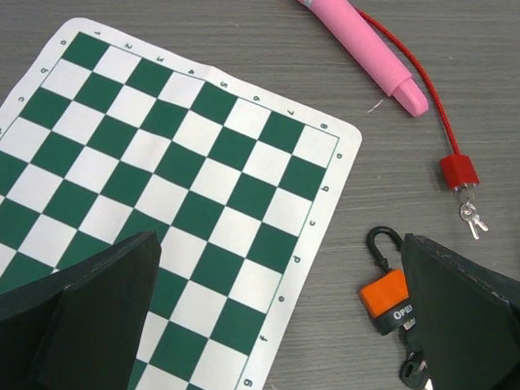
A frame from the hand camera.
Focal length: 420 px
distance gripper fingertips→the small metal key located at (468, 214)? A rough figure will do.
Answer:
My estimate: 315 mm.
